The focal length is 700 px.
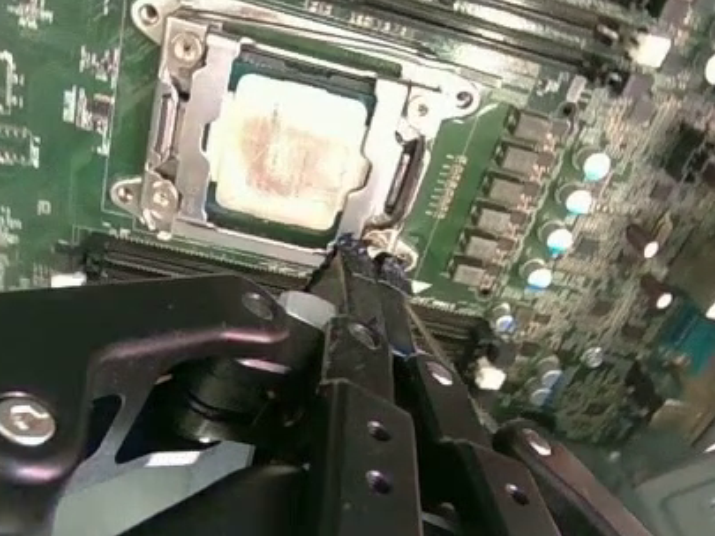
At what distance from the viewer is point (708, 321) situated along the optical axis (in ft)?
0.809

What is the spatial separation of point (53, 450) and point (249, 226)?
16.6 cm

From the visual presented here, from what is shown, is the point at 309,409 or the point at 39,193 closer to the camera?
the point at 309,409

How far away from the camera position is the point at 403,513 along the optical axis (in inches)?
3.03

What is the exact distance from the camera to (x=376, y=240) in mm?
230

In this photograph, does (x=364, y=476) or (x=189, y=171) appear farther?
(x=189, y=171)

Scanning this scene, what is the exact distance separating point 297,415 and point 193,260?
137mm

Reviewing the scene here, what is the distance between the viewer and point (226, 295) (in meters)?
0.108

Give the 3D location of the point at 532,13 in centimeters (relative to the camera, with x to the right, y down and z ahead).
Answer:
(4.8, -7.0, 20.3)

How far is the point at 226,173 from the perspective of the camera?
0.213 meters

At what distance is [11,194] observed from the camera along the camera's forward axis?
220mm

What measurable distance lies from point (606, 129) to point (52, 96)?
6.60 inches

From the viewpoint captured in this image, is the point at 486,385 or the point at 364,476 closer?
the point at 364,476

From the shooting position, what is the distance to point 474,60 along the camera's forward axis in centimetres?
21.0

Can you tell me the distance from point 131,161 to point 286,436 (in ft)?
0.465

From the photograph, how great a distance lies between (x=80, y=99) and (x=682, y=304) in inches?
8.33

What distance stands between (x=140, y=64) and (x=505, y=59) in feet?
0.347

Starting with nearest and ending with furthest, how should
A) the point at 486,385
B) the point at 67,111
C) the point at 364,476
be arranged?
the point at 364,476, the point at 67,111, the point at 486,385

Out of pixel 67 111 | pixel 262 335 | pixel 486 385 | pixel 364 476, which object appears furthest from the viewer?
pixel 486 385

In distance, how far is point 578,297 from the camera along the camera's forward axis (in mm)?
252

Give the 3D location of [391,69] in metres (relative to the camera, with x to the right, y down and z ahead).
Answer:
(0.009, -0.057, 0.208)

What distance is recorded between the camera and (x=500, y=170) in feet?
0.741

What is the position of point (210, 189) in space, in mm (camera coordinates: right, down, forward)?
(-46, -24, 219)
